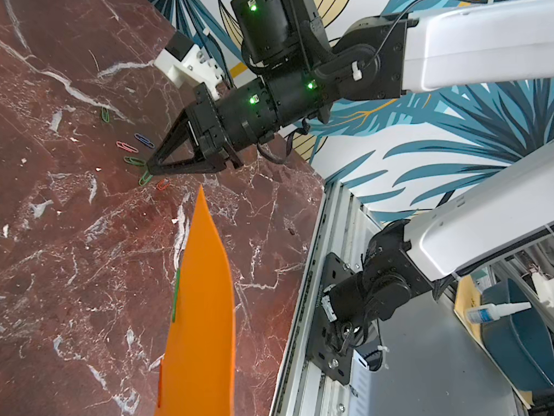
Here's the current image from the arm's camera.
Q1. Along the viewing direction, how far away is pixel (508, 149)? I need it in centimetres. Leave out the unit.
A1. 71.0

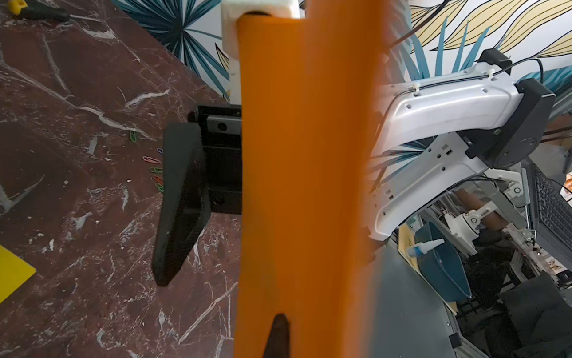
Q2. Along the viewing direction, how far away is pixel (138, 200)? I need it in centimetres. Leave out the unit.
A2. 42.1

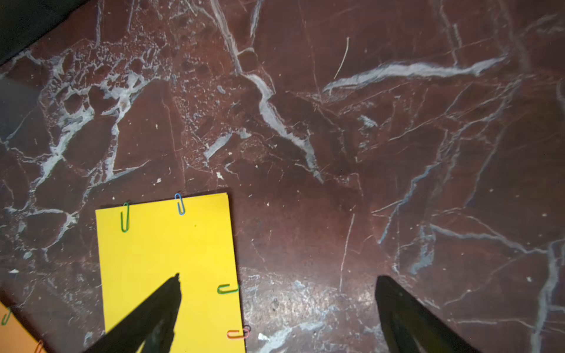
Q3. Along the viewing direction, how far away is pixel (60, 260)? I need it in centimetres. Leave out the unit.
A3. 22.0

